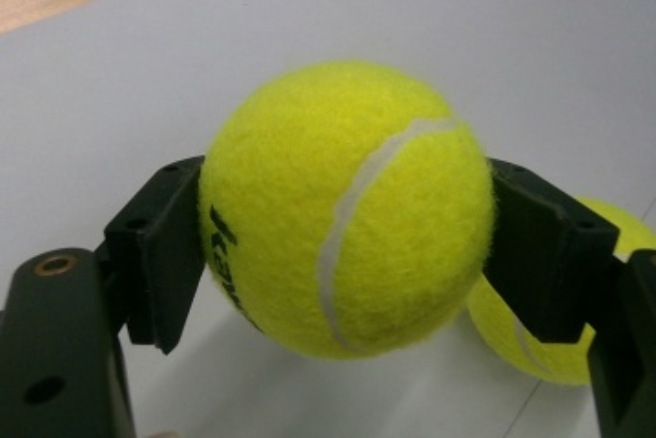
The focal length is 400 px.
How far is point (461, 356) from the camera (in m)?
0.159
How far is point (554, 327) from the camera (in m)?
0.083
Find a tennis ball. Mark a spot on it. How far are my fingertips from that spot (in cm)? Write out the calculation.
Where the fingertips would meet: at (330, 201), depth ~ 10.8 cm
Tennis ball: at (347, 199), depth ~ 7.3 cm
Ahead = object depth - fingertip depth = 7.3 - 10.8 = -3.5 cm
Right of the fingertips ~ 0.2 cm
Down from the fingertips ~ 0.1 cm
Straight-line distance = sqrt(ahead**2 + right**2 + down**2) = sqrt((-3.5)**2 + 0.2**2 + 0.1**2) = 3.5 cm
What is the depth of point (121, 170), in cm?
17.8
